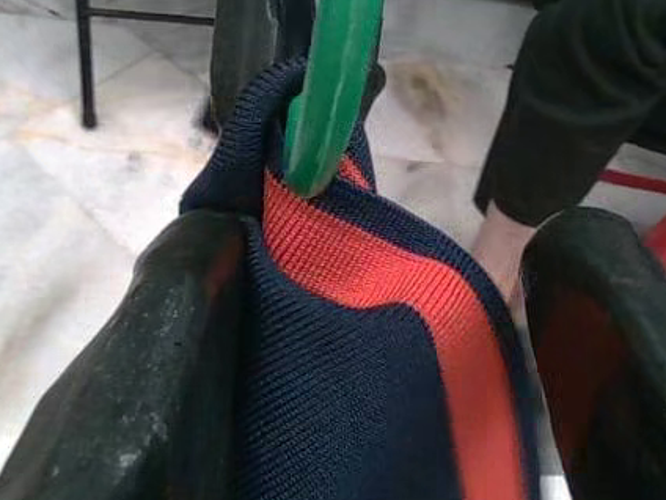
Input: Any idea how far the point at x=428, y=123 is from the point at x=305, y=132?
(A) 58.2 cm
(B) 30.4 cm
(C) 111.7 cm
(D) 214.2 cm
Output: (C) 111.7 cm
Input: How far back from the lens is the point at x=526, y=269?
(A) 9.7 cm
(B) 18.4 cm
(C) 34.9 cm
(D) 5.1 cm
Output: (A) 9.7 cm
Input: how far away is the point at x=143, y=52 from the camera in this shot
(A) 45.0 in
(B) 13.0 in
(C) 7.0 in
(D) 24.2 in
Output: (A) 45.0 in
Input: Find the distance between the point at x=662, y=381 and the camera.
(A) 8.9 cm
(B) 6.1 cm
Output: (B) 6.1 cm
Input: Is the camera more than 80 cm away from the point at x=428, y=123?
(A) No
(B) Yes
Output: (B) Yes
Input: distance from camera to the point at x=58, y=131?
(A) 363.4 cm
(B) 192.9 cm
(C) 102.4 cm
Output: (C) 102.4 cm
